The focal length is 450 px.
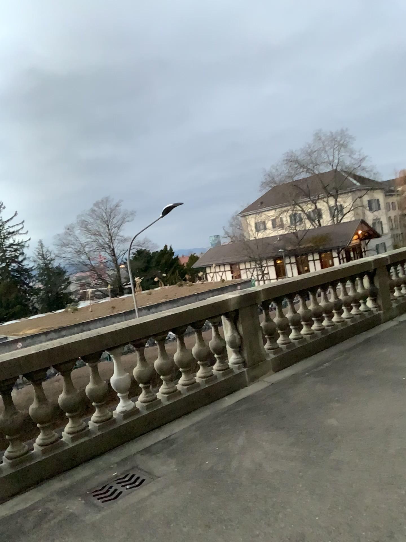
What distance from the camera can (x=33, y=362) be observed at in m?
3.72

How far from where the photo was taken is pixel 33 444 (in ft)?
12.2

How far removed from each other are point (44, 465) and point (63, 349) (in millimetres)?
944

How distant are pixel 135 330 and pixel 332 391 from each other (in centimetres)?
205

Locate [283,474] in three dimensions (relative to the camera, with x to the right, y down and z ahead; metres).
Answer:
(0.55, 1.42, 3.05)

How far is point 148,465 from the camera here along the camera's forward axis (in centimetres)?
364

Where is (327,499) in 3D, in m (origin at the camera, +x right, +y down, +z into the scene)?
(0.74, 1.39, 2.65)

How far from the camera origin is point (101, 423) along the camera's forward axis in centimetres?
410

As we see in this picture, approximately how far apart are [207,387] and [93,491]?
1837 millimetres

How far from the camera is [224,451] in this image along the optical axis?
3629 mm

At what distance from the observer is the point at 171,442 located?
13.2 ft

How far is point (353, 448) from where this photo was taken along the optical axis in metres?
3.21

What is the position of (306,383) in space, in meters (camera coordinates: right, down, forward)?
(1.14, 1.29, 4.89)

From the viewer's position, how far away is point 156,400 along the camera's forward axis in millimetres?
4543

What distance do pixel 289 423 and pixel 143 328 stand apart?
1628 mm

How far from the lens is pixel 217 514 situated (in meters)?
2.73
